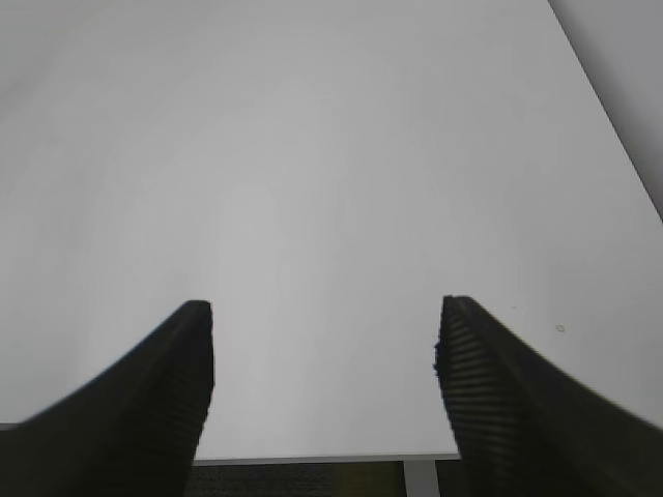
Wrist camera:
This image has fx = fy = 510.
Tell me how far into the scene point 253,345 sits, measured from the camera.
That's 36.4cm.

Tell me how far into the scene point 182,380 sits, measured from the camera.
That's 9.7cm.

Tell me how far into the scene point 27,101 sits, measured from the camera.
That's 50.6cm.

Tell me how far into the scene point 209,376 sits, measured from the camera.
That's 11.5cm.

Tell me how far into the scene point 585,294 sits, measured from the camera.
That's 39.6cm.

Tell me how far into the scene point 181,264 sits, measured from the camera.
That's 40.2cm.

